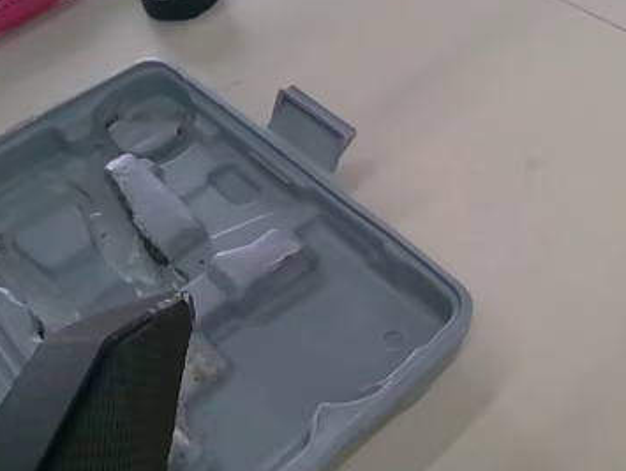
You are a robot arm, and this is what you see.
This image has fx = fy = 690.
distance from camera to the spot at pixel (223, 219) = 278 millimeters
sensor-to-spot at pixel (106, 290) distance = 265 millimeters
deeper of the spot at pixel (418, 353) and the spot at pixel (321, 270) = the spot at pixel (321, 270)
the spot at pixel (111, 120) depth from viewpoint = 320 millimeters
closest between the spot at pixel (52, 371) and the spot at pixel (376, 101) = the spot at pixel (52, 371)
